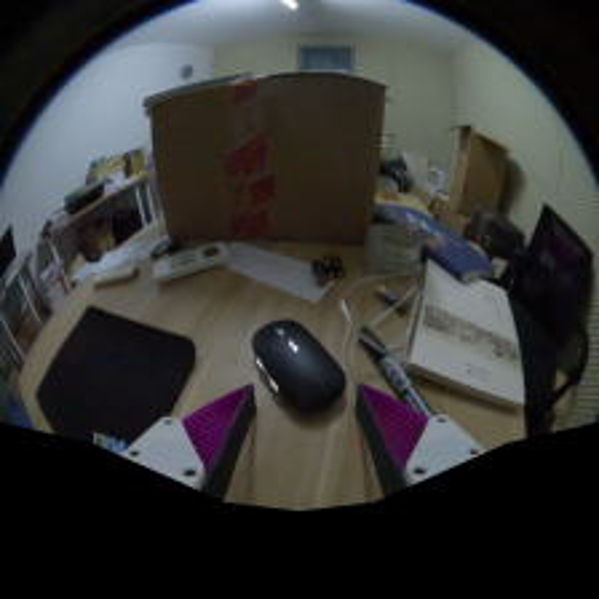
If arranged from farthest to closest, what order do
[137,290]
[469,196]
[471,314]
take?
1. [469,196]
2. [137,290]
3. [471,314]

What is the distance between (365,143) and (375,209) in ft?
0.648

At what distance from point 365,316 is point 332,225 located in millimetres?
187

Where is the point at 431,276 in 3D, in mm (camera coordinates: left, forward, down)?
(-200, 315, -34)

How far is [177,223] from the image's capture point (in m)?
0.404

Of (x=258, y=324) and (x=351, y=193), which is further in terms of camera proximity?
(x=351, y=193)

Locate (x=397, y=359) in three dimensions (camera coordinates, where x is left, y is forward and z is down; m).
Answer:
(-0.096, 0.212, 0.060)

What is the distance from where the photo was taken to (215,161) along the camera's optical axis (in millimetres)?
320

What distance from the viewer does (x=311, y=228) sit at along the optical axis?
0.395 meters

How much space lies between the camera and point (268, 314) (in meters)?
0.276

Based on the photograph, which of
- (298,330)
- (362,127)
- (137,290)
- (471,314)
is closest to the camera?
(298,330)

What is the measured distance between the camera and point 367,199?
13.81 inches

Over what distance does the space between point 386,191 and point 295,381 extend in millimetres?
752

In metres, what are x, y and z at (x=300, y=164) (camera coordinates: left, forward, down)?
(-0.001, 0.321, -0.208)

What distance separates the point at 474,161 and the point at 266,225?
5.955 ft

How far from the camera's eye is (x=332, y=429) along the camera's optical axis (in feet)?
0.565

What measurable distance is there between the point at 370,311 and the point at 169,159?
1.374ft

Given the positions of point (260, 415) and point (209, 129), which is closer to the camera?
point (260, 415)

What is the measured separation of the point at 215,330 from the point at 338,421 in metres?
0.164

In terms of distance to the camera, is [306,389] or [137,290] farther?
[137,290]

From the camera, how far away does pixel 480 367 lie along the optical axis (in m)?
0.187

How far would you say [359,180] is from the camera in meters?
0.331

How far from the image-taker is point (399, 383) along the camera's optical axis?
0.624ft
